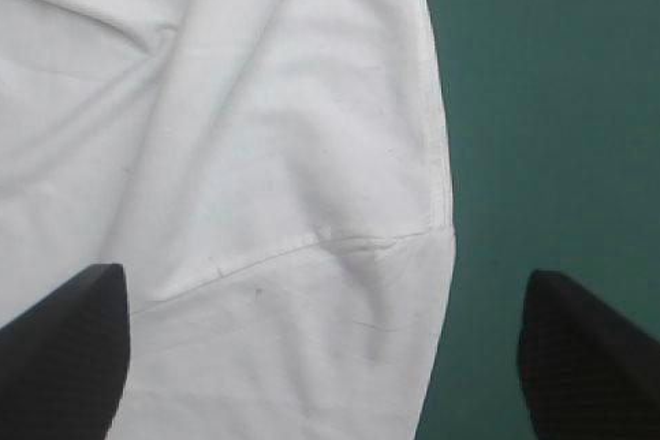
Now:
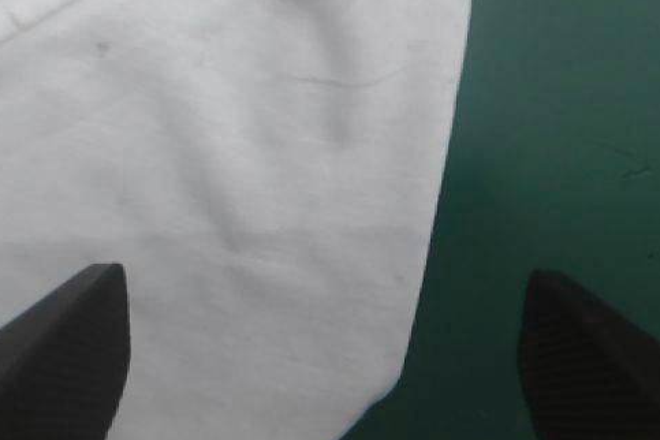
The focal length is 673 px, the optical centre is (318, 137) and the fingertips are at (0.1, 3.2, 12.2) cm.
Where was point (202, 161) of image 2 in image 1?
[299, 361]
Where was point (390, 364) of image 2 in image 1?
out of view
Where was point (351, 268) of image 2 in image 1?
[372, 437]
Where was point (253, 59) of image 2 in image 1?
[333, 308]
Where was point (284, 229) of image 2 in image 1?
[337, 408]
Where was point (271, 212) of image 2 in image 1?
[331, 397]
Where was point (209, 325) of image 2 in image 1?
out of view
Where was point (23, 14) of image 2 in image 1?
[224, 269]
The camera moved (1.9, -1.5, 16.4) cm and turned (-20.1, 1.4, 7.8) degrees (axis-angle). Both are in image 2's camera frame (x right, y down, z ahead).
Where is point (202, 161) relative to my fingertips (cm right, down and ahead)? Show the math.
Same point in image 1: (299, 361)
Lens distortion: small
Corrected for the turn = (299, 361) rotated by (20.1, -1.4, -7.8) degrees = (297, 119)
Parallax in x = 297 - 202 = 95 px
Pixels from centre = 297 - 318 = -21 px
Depth = (focal length * move right - pixels from centre * move ahead) / parallax = (673 * 1.9 - (-21) * 16.4) / 95 = (1278.7 - (-344.4)) / 95 = 1623.1 / 95 = 17.1 cm
Right of the camera = (x - centre x) * depth / focal length = (202 - 318) * 17.1 / 673 = -2.9 cm
Down from the camera = (y - centre y) * depth / focal length = (161 - 137) * 17.1 / 673 = 0.6 cm
From the fingertips = (right, down, depth) - fingertips = (-2.9, 0.6, 17.1) - (0.1, 3.2, 12.2) = (-3.0, -2.6, 4.9) cm
Is that point where the fingertips would close? no
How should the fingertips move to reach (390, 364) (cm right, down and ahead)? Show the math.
Same point in image 1: out of view, so can't triangulate
Estimated depth ~ 18.1 cm
Right of the camera = (x - centre x) * depth / focal length = (390 - 318) * 18.1 / 673 = 1.9 cm
Down from the camera = (y - centre y) * depth / focal length = (364 - 137) * 18.1 / 673 = 6.1 cm
From the fingertips = (right, down, depth) - fingertips = (1.9, 6.1, 18.1) - (0.1, 3.2, 12.2) = (1.8, 2.9, 5.9) cm
Is that point where the fingertips would close? no
